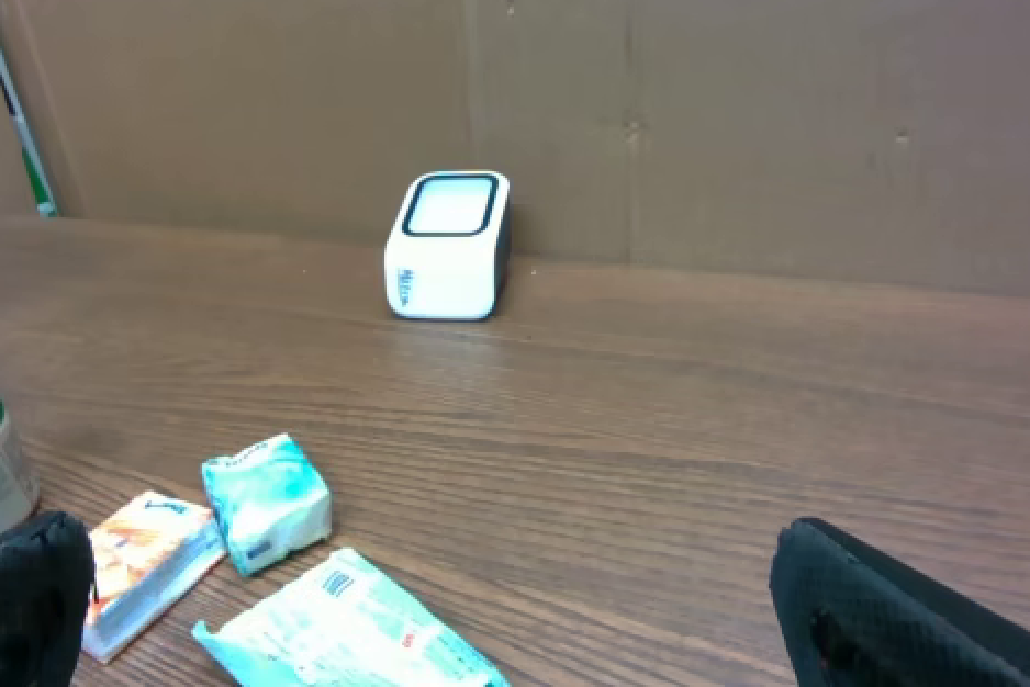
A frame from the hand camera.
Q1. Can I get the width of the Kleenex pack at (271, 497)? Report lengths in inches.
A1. 2.1

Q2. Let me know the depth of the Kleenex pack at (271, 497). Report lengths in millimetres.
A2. 349

